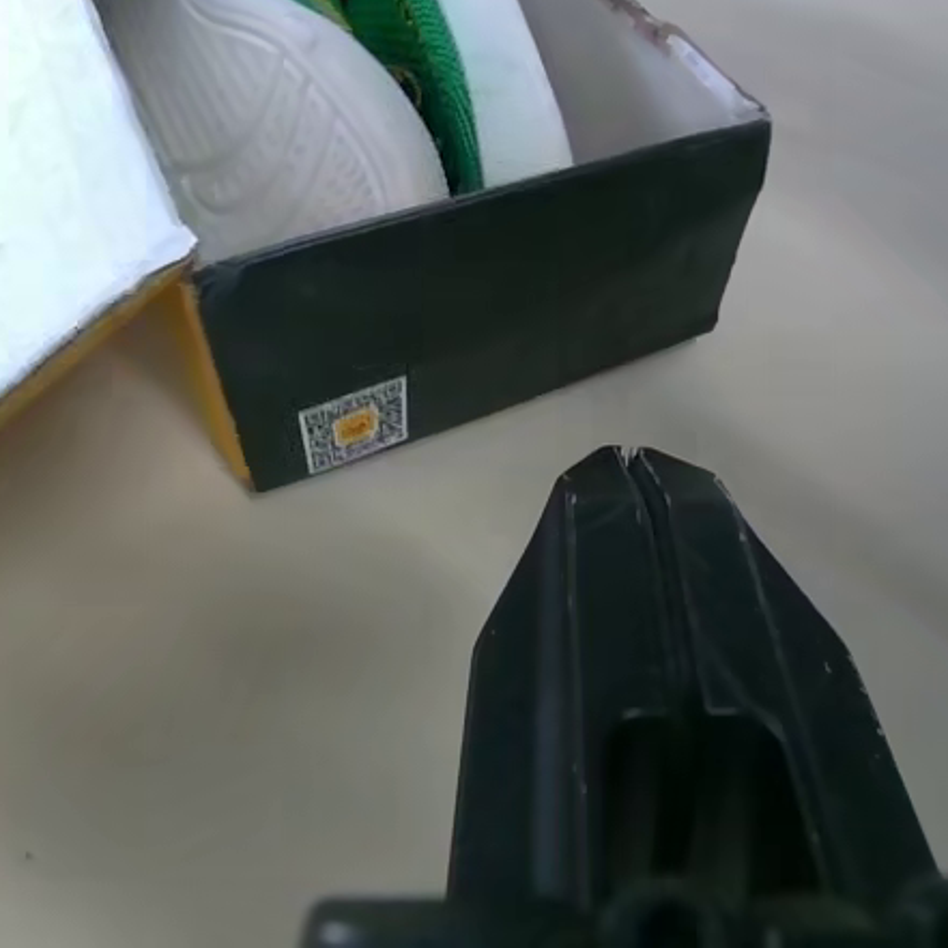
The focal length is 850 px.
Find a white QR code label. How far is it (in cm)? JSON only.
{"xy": [360, 422], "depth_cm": 18.2}
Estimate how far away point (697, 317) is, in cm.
21.5
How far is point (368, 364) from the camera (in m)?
0.170
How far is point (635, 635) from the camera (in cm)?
6.5
